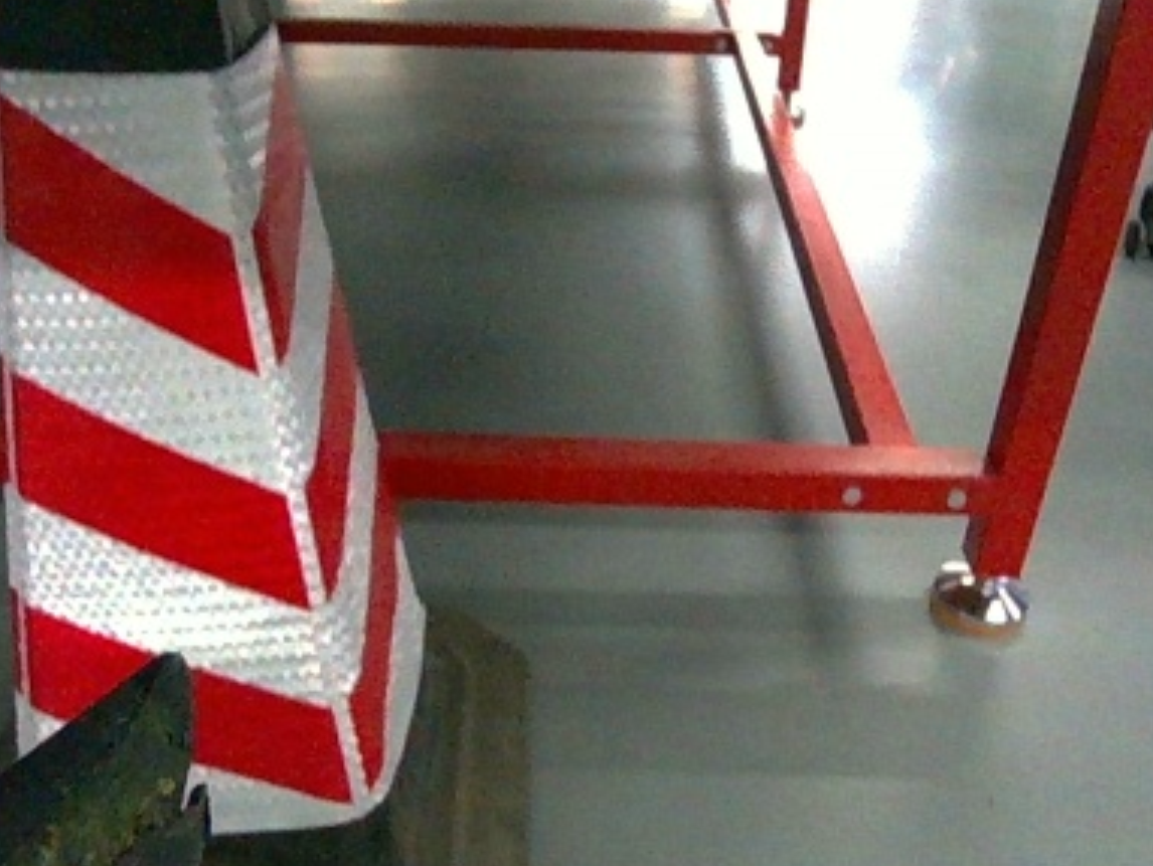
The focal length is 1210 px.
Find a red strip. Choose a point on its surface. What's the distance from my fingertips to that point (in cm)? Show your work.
Where the fingertips would meet: pixel (693, 692), depth: about 10.1 cm
Red strip: pixel (83, 218), depth: about 52.7 cm
Ahead = object depth - fingertip depth = 52.7 - 10.1 = 42.6 cm
Right of the fingertips: about -22.9 cm
Down from the fingertips: about -11.1 cm
Total distance = sqrt(ahead^2 + right^2 + down^2) = sqrt(42.6^2 + (-22.9)^2 + (-11.1)^2) = 49.6 cm
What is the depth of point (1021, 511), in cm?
92.9
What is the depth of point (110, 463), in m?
0.573
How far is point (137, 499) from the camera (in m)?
0.581
